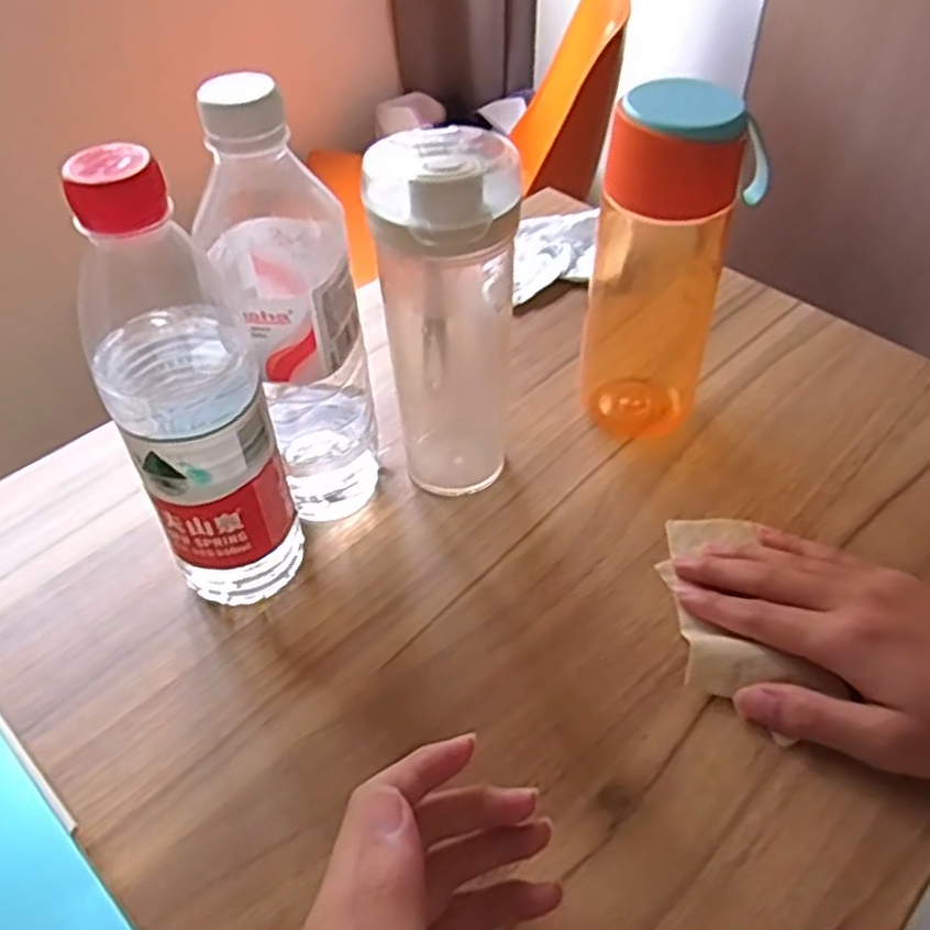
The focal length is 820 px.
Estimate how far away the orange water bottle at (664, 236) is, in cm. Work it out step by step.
Endpoints: (702, 80), (645, 436)
Real size: about 19.8 cm
Size in the image = sqrt((702 - 645)^2 + (436 - 80)^2) = 361 px
Distance = focal length * real size / size in the image = 820 * 19.8 / 361 = 45.0 cm
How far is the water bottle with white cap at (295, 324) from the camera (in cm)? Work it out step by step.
Endpoints: (210, 77), (369, 501)
Real size: about 21.7 cm
Size in the image = sqrt((369 - 210)^2 + (501 - 77)^2) = 453 px
Distance = focal length * real size / size in the image = 820 * 21.7 / 453 = 39.3 cm
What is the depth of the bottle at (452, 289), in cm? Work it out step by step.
Endpoints: (440, 127), (440, 496)
Real size: about 18.8 cm
Size in the image = 496 - 127 = 369 px
Distance = focal length * real size / size in the image = 820 * 18.8 / 369 = 41.8 cm
